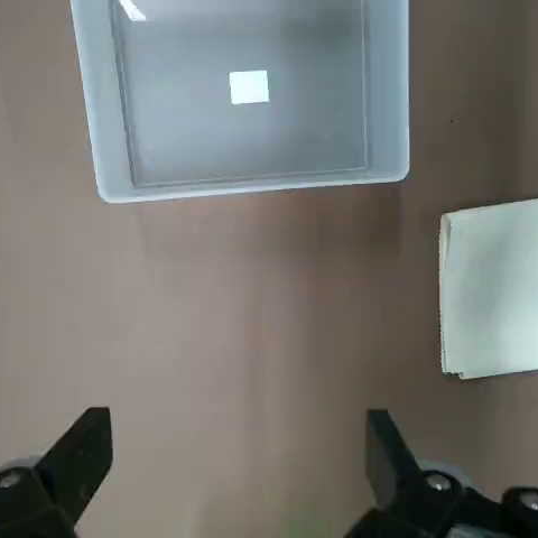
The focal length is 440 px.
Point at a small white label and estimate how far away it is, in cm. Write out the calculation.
Position in the image: (248, 84)
Edge pixels: (231, 88), (268, 86)
Apparent size = sqrt((268 - 231)^2 + (88 - 86)^2) = 37 px
Physical size ≈ 4.5 cm
Depth = focal length * physical size / apparent size = 440 * 4.5 / 37 = 53.5 cm
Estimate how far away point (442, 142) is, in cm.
54.9
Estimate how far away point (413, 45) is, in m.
0.524
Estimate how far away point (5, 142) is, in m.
0.521
